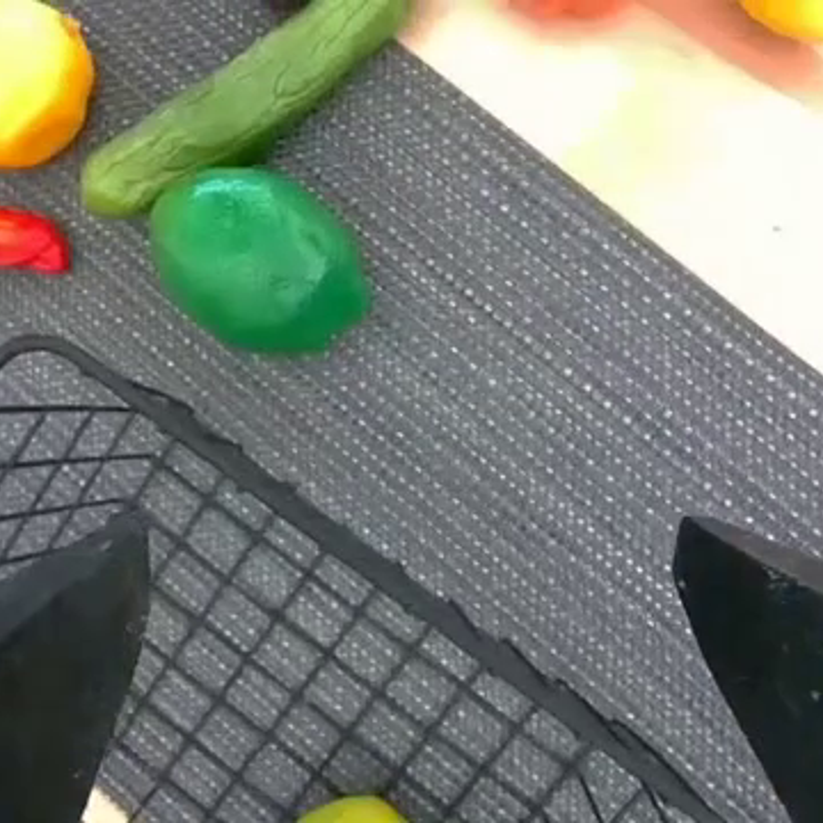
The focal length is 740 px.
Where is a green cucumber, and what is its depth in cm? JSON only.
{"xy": [211, 129], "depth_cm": 29.0}
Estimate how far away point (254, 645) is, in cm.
33.7
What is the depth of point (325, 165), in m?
0.318
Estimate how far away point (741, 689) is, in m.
0.092
